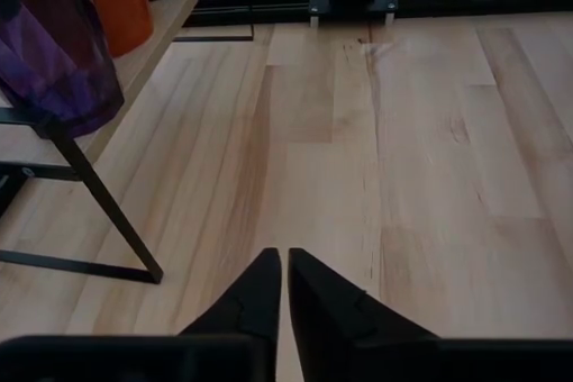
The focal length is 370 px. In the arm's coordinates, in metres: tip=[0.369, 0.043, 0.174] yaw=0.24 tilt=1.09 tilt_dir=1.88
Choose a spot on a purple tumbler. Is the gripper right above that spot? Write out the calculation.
Purple tumbler: pixel (32, 41)
Going straight down, the gripper lands: below the image
Offset right in the image ≈ -0.117 m
Offset up in the image ≈ 0.117 m
Image right, in the arm's axes = (cos(yaw), sin(yaw)) = (cos(0.24), sin(0.24)) = (0.971, 0.238)
Image up, in the arm's axes = (-sin(yaw), cos(yaw)) = (-0.238, 0.971)
Move = offset right × image right + offset up × image up = -0.117 × (0.971, 0.238) + 0.117 × (-0.238, 0.971) = (-0.141, 0.086) m
New position = tip + move = (0.369, 0.043) + (-0.141, 0.086) = (0.228, 0.129) m
Length of the move = √((-0.141)² + 0.086²) = 0.165 m
Lined up (within 0.02 m)? 0.165 ≥ 0.02, so no
